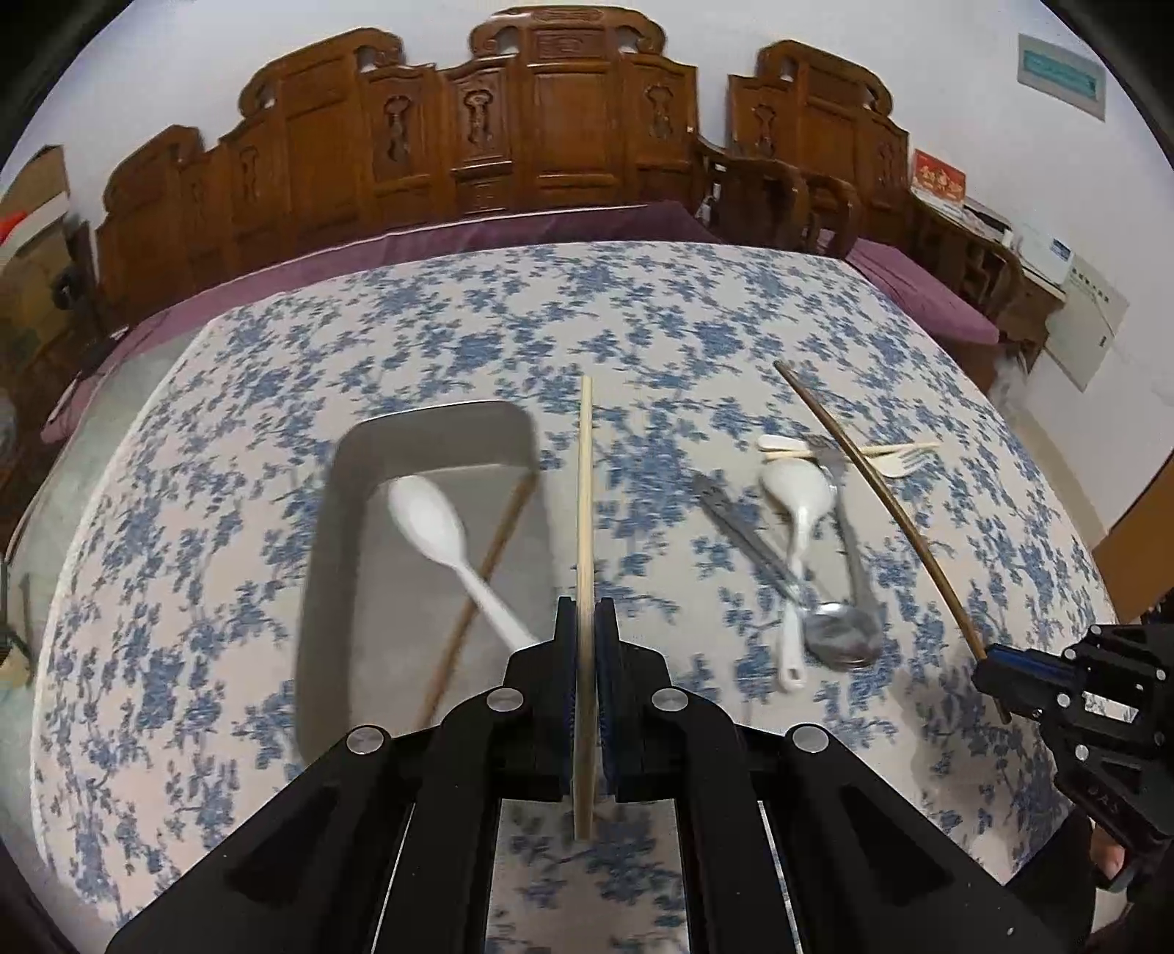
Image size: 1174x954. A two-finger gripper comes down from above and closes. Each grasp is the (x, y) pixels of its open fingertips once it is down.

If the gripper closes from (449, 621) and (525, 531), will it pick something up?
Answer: Yes

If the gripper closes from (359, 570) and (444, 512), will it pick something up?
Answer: No

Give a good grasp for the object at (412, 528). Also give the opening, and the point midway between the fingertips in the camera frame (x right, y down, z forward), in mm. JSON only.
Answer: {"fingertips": [[399, 574], [487, 514]], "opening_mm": 65, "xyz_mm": [-84, 26, 257]}

